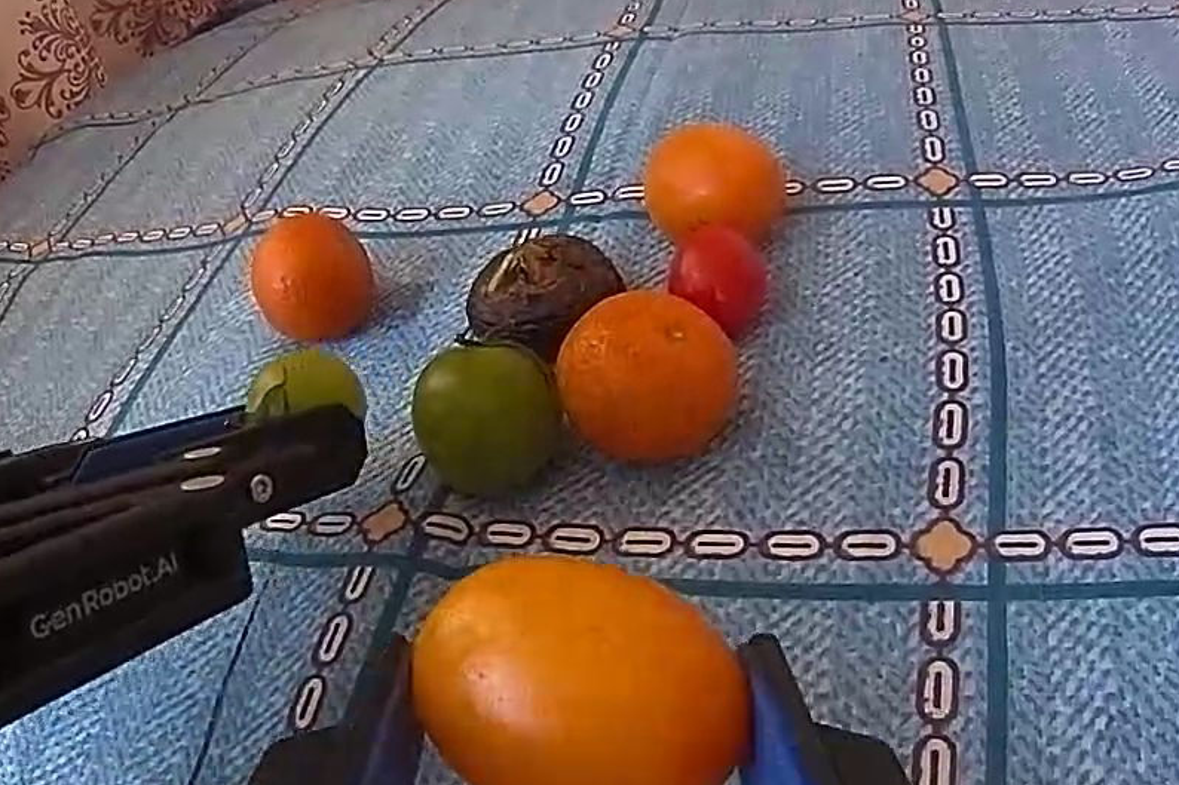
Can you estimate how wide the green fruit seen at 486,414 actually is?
approximately 3.3 cm
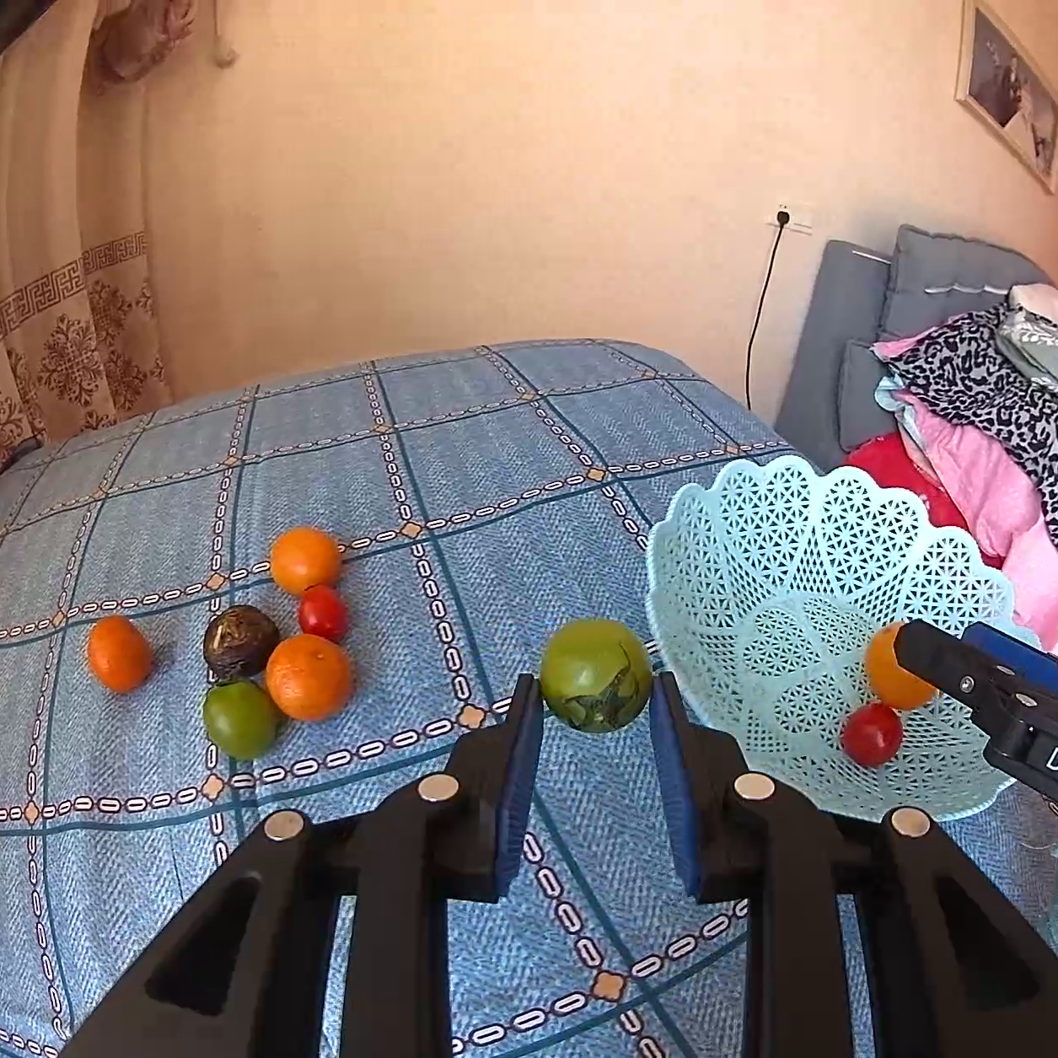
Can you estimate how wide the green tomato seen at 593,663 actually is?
approximately 2.7 cm
